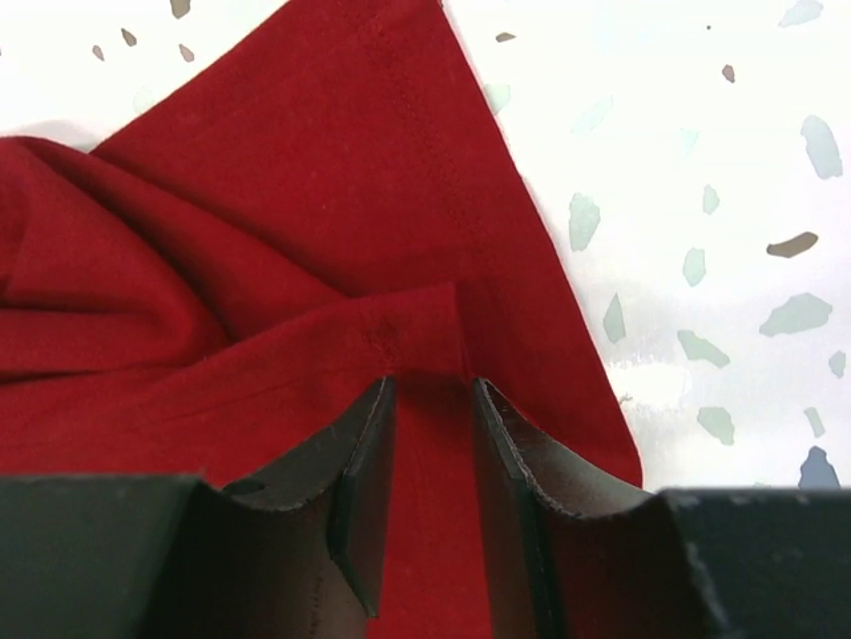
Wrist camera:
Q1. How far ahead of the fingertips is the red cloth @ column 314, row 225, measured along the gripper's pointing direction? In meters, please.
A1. 0.048 m.

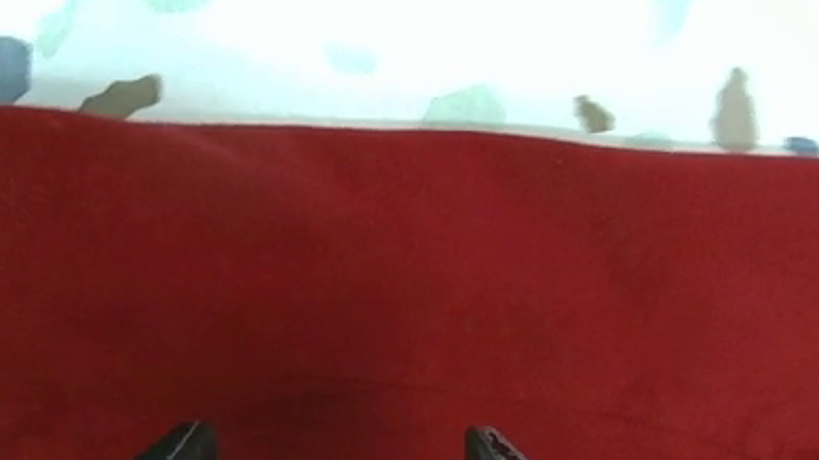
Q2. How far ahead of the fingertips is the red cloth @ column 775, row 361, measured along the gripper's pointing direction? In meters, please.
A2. 0.038 m.

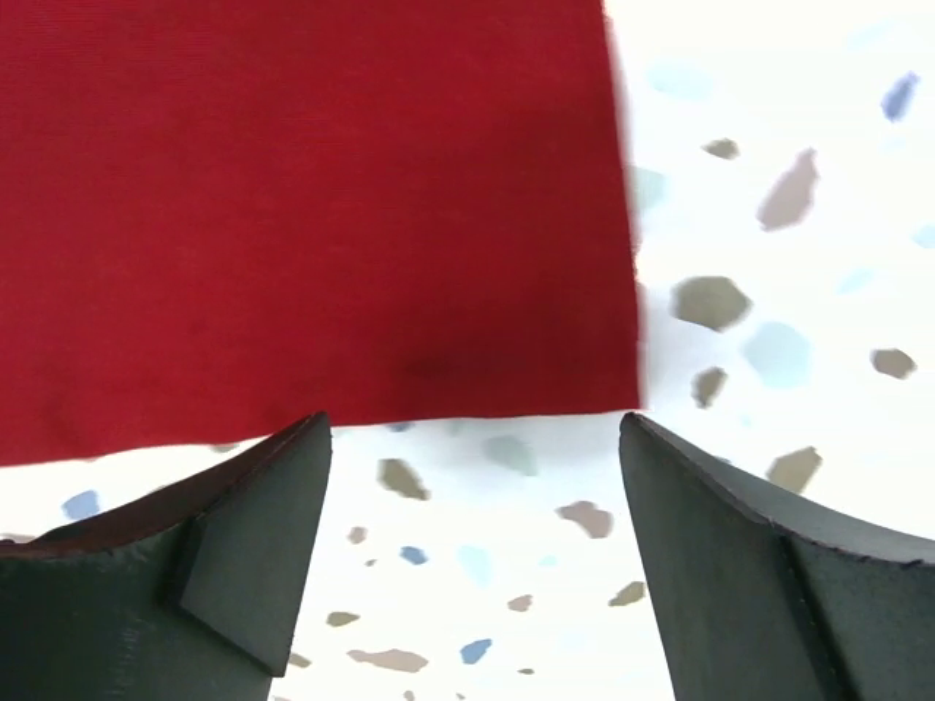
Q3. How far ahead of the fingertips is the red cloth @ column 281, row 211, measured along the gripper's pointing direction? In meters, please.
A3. 0.049 m.

